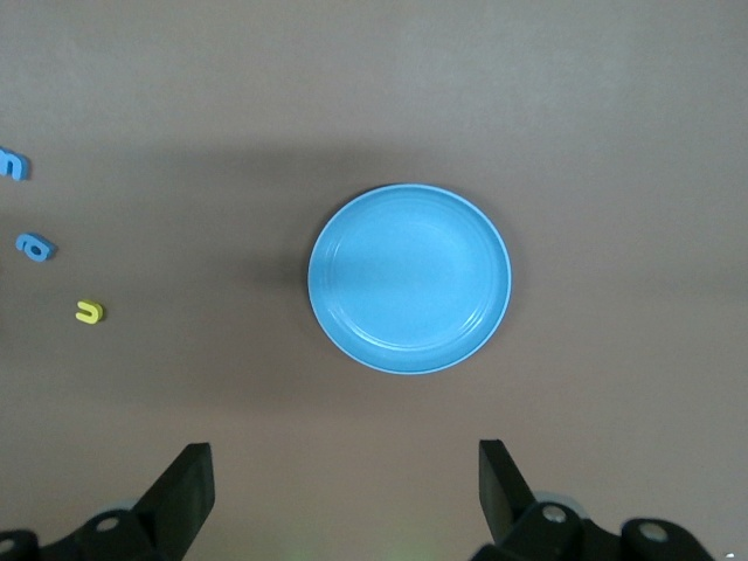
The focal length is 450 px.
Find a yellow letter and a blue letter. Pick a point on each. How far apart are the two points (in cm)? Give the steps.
Yellow letter: pixel (90, 311), depth ~ 49.1 cm
Blue letter: pixel (35, 248), depth ~ 47.4 cm
Gap across the image ~ 8.3 cm
Depth gap = 49.1 - 47.4 = 1.7 cm
Straight-line distance = sqrt(gap across the image**2 + depth gap**2) = sqrt(8.3**2 + 1.7**2) = 8.5 cm
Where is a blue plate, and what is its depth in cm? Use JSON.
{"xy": [408, 279], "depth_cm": 45.9}
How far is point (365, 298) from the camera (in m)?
0.467
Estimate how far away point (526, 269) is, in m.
0.452
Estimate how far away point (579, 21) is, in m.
0.377
